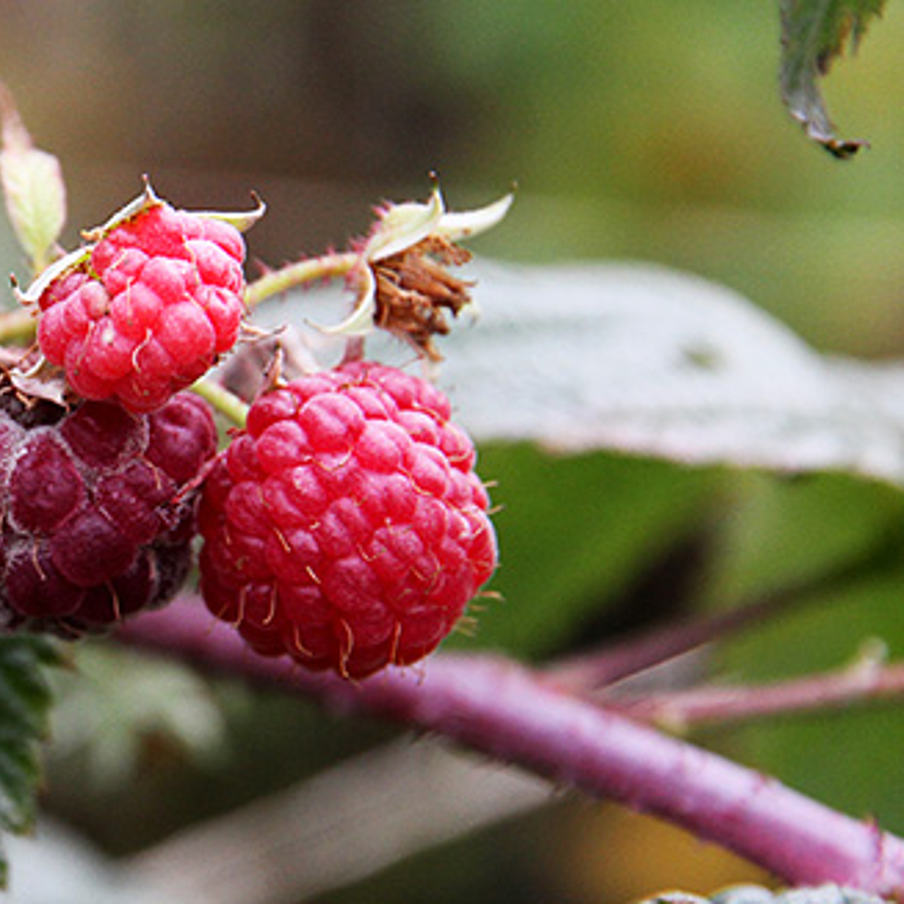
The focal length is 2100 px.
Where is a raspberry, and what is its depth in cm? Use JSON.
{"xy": [346, 523], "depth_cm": 11.8}
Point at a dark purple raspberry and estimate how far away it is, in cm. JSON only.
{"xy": [56, 507], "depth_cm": 11.6}
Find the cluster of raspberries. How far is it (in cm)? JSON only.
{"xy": [87, 493], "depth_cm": 11.7}
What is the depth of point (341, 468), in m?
0.118
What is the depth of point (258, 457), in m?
0.119
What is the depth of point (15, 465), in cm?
11.7
